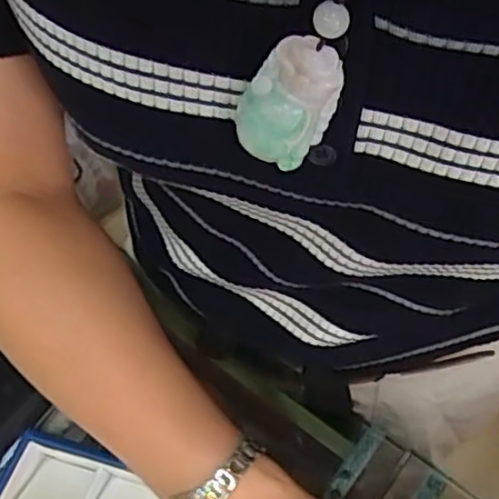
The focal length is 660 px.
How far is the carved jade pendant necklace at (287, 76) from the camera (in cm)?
21.8
